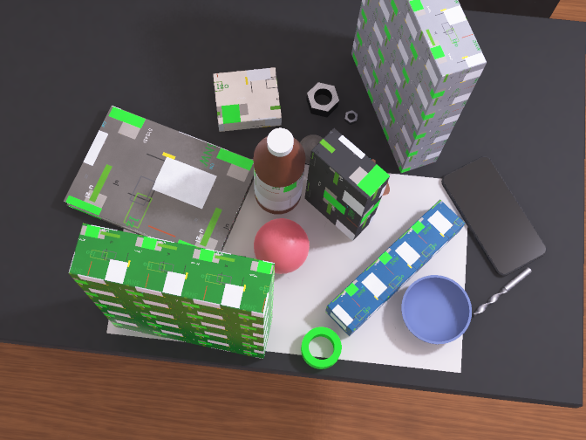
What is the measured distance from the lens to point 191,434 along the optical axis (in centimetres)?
183.9

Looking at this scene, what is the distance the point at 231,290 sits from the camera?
0.858 m

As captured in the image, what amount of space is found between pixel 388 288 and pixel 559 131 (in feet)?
1.100

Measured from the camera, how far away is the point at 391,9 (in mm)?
1020

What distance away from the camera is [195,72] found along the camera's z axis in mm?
1240

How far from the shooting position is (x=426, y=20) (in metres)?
0.949

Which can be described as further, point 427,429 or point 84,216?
point 427,429

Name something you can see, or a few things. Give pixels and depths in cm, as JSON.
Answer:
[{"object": "book", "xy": [161, 182], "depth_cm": 117.2}, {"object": "bottle", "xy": [278, 172], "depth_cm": 105.1}, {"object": "bowl", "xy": [436, 309], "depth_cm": 114.8}]

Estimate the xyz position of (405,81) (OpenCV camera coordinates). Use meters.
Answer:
(0.131, -0.161, 1.057)

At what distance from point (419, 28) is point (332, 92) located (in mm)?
281

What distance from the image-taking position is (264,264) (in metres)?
0.866

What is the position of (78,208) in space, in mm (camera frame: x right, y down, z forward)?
(-282, -15, 1172)

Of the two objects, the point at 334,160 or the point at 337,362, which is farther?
the point at 337,362

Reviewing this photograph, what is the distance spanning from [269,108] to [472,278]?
345 millimetres

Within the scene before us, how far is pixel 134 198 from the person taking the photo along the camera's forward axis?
1.164m

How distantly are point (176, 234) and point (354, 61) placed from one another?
34.9 centimetres

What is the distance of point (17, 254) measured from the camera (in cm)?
115.7
